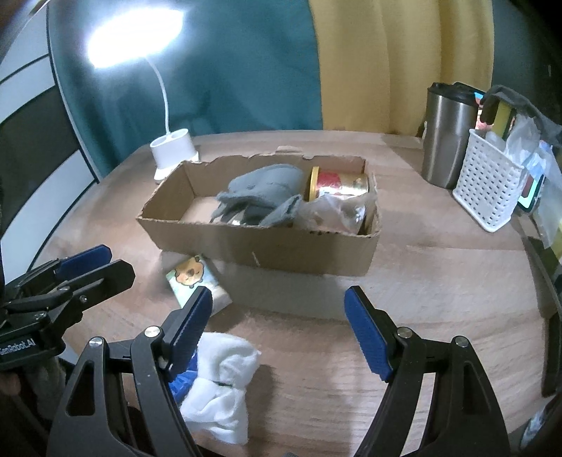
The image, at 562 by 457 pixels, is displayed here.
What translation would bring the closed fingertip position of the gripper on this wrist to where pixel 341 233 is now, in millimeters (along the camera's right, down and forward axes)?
(46, -34, 29)

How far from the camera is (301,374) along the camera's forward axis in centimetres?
14.8

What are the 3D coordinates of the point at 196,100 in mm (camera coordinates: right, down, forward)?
(-218, -339, 466)

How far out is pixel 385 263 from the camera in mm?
209

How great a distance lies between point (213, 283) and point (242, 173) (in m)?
0.15

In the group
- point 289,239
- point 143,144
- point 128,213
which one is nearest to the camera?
point 289,239

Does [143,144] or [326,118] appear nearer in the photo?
[326,118]

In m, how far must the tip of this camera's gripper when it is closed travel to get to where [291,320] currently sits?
0.07

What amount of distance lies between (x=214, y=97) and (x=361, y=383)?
1.984 feet

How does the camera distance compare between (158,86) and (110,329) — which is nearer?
(110,329)

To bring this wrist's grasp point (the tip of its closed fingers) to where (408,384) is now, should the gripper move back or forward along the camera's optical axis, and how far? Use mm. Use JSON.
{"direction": "back", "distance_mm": 84}

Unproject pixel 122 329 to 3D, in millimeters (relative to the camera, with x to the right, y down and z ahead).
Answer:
(-185, 117, 184)

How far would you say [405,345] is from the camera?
0.210 ft

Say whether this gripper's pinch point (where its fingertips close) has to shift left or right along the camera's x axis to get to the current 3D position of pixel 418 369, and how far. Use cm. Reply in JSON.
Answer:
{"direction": "right", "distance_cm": 4.6}

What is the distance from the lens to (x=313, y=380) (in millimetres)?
143

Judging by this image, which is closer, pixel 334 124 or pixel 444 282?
pixel 444 282

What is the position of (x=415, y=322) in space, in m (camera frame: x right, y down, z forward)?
(0.127, 0.087, 0.158)

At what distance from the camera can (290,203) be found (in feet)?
0.54

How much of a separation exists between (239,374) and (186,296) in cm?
9.2

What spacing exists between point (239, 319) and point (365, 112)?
0.48 metres

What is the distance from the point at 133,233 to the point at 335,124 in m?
0.48

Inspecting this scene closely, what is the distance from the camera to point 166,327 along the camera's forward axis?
78 mm

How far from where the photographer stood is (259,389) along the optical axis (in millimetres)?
143

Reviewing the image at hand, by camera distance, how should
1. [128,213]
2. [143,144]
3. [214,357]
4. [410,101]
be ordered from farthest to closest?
[143,144] → [410,101] → [128,213] → [214,357]

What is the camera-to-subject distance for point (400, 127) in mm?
423

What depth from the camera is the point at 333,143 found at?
1.380ft

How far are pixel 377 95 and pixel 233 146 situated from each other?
13.73 inches
